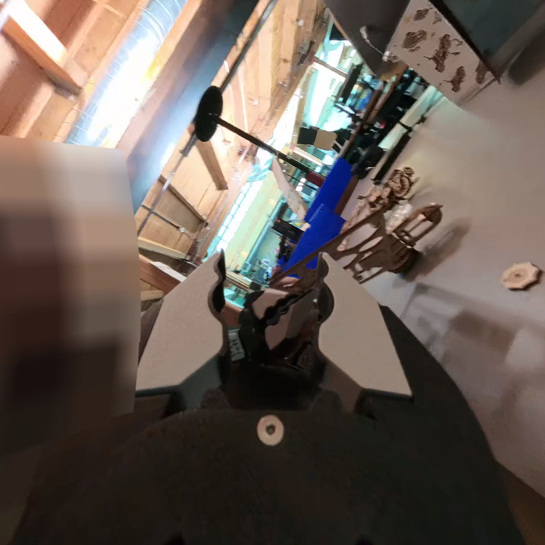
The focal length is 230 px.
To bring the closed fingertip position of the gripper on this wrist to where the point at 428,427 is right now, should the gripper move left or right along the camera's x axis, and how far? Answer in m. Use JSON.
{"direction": "right", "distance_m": 0.037}

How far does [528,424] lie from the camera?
0.379ft

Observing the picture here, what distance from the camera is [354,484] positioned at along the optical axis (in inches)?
1.67

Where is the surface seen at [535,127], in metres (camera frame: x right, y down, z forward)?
(0.245, -0.136, 0.213)

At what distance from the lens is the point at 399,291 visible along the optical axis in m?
0.283

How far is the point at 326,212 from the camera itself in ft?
2.604

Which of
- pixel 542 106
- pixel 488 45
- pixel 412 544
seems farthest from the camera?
pixel 488 45

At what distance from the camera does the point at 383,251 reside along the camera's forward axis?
20.1 centimetres

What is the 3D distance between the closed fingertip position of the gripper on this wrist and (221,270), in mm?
46

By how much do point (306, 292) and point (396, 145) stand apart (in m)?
0.600

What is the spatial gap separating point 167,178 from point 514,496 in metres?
4.674

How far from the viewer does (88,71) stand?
2176mm

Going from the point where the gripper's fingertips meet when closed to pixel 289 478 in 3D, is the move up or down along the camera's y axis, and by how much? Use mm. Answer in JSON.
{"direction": "down", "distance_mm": 53}

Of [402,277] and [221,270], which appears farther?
[402,277]

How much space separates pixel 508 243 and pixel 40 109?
132.20 inches

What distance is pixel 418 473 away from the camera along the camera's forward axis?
0.144ft

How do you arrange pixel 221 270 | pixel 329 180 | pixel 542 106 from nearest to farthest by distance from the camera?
pixel 221 270 < pixel 542 106 < pixel 329 180

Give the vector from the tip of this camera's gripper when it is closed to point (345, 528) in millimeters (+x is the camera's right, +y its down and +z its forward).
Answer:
(12, 57, -115)

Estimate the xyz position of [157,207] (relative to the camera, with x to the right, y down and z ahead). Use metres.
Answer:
(-2.290, -1.308, 4.571)

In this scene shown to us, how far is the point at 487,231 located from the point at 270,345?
0.238 meters

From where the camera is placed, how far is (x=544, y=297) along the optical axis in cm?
13.7

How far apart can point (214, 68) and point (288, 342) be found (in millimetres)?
3419

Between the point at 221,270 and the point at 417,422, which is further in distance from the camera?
the point at 221,270

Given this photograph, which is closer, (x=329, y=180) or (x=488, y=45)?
(x=488, y=45)

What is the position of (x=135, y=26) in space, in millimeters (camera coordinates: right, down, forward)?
(-1087, -1957, 1819)

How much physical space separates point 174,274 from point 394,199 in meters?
2.199

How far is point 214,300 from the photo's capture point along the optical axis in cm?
9.7
